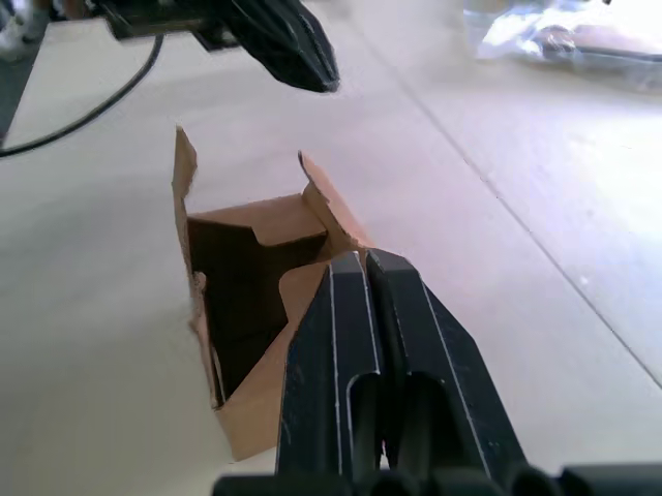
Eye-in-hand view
The z-distance from the camera to the spot at pixel (637, 55) is 42 centimetres.
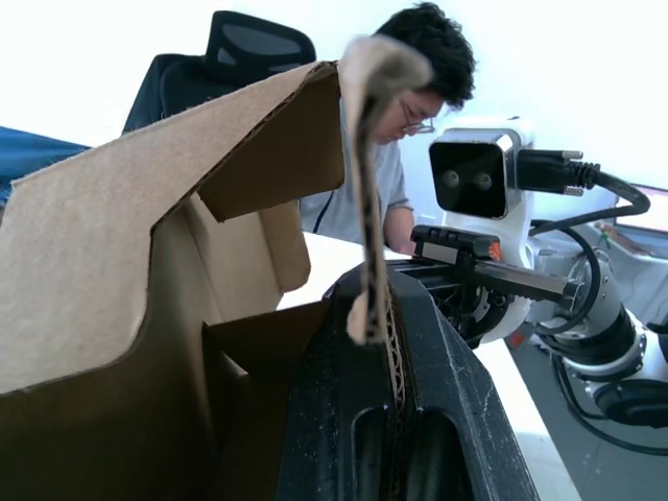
The z-distance from the camera to the spot at pixel (433, 378) is 6 centimetres.
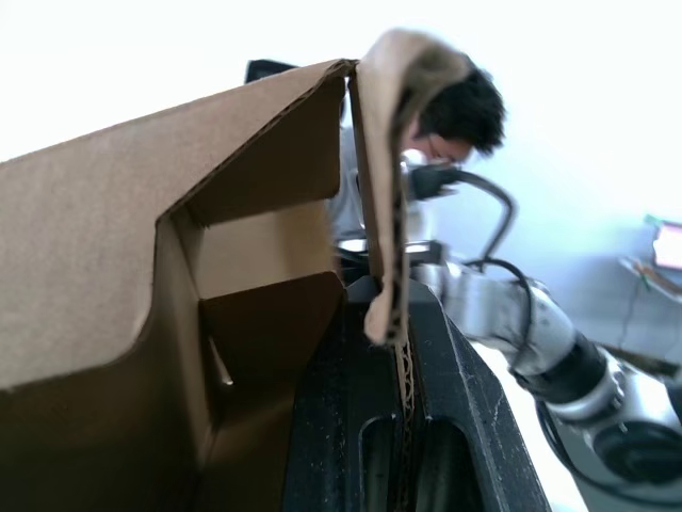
The z-distance from the camera to the person near (458, 108) is 90 centimetres.
